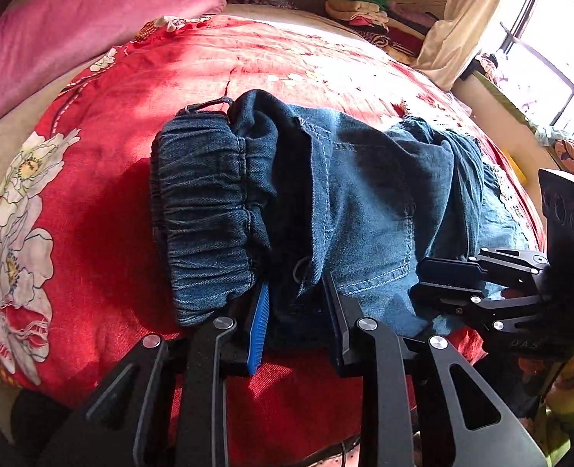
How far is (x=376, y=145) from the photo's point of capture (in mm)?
148

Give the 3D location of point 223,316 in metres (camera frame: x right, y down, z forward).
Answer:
(-0.023, 0.030, 0.082)

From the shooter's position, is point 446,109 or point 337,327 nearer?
point 337,327

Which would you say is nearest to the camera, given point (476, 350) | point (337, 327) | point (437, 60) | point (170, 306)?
point (337, 327)

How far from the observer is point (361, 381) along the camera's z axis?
4.33 inches

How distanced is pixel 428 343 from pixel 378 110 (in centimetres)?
29.6

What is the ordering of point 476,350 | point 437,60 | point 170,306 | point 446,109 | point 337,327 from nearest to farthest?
point 337,327
point 170,306
point 476,350
point 446,109
point 437,60

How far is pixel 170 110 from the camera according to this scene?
6.78 inches

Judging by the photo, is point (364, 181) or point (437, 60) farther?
point (437, 60)

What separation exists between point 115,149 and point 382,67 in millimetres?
628

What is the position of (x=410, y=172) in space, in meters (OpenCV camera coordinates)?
(0.089, -0.044, 0.152)

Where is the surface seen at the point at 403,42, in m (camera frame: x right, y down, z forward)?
(0.879, -1.431, 1.199)

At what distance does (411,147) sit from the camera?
157 millimetres

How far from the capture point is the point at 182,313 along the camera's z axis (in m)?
0.091

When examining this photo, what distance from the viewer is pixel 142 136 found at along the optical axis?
0.146 meters

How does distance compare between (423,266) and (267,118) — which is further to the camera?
(423,266)

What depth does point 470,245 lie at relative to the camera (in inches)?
6.39

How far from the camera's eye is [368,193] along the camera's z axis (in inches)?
5.32

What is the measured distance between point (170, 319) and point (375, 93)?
0.379 metres

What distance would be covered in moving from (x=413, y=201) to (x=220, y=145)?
13.5cm

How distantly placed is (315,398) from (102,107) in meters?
0.291

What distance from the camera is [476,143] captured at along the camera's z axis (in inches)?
10.02

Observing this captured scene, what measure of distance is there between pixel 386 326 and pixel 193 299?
77 millimetres
